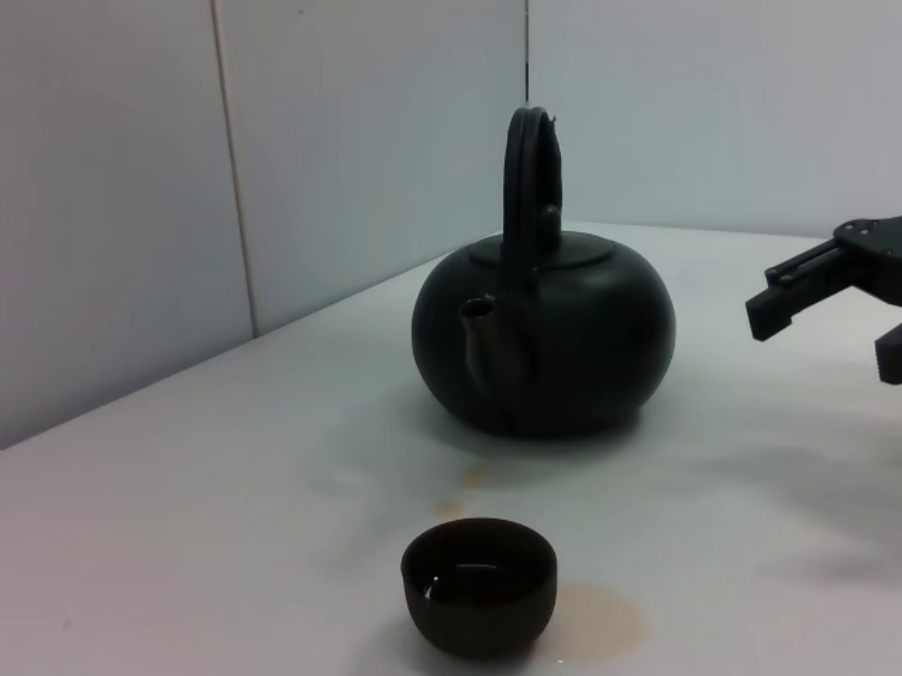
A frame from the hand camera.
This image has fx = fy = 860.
[request] Grasp planning: width of the spout at (499, 365) in centimetres? Leave out the unit.
[reply] 2.9
[request] Estimate the camera's range to the teapot. (in centimetres) Leave out the unit.
[reply] 37.3
[request] Along the viewing direction, how far away is the spout at (499, 365) in centimetres? Leave out the unit.
[reply] 37.8
